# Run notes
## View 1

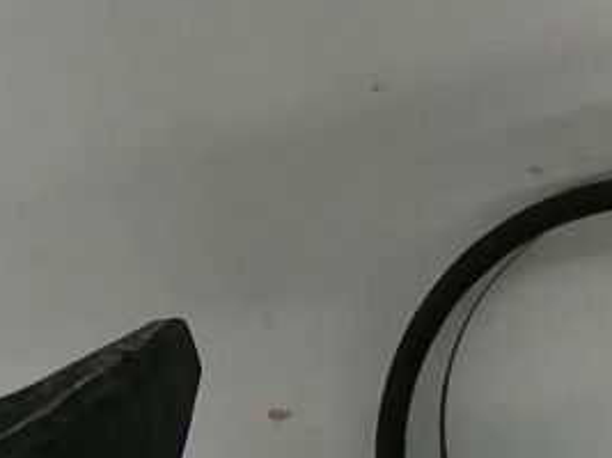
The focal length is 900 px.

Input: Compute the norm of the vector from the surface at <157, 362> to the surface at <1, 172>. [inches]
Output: 6.5 inches
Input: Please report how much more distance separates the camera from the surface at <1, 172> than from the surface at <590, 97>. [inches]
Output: 2.4 inches
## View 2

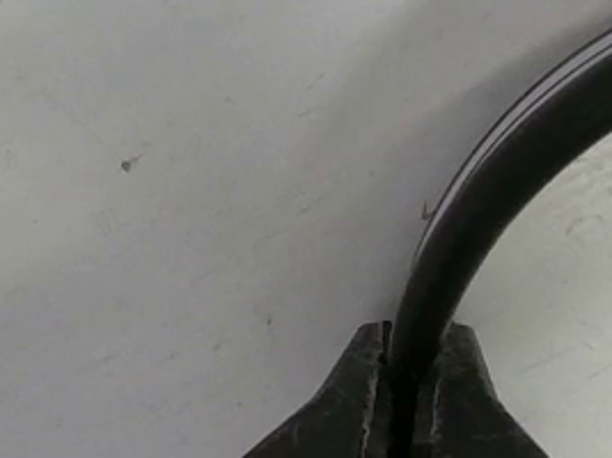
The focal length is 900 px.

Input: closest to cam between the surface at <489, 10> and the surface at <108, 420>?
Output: the surface at <489, 10>
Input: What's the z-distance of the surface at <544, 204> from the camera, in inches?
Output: 5.5 inches
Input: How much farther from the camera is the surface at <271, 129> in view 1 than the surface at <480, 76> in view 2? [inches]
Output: 4.7 inches
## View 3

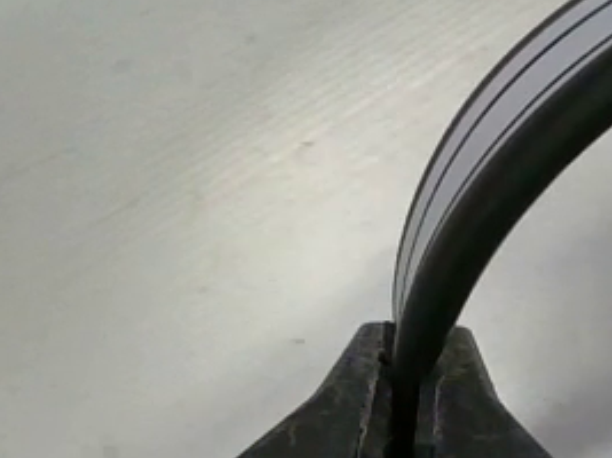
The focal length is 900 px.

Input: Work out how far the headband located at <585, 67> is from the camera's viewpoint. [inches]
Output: 4.0 inches
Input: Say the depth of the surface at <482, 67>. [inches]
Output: 12.3 inches
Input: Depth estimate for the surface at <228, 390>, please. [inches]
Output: 11.7 inches
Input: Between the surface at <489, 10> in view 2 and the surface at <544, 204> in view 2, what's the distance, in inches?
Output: 1.3 inches
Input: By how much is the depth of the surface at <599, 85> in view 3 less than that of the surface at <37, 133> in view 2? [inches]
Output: 1.8 inches
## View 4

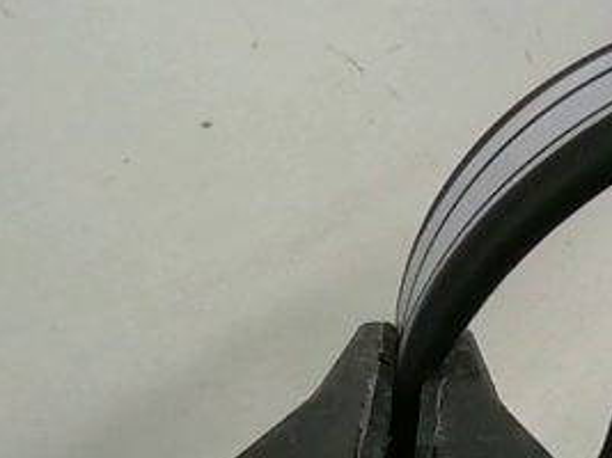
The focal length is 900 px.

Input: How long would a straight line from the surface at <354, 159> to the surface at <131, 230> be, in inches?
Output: 5.7 inches
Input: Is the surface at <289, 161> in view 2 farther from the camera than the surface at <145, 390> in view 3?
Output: no
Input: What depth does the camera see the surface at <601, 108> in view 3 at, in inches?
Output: 3.9 inches
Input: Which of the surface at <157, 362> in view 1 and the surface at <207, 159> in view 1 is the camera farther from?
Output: the surface at <207, 159> in view 1
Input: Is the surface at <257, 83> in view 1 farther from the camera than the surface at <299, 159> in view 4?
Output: no
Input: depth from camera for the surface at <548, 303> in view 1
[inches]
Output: 9.4 inches
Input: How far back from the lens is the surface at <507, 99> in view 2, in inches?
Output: 5.3 inches
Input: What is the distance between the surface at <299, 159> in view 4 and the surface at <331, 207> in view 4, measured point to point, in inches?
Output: 1.6 inches
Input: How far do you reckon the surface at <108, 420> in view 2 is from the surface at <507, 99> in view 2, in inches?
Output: 3.4 inches
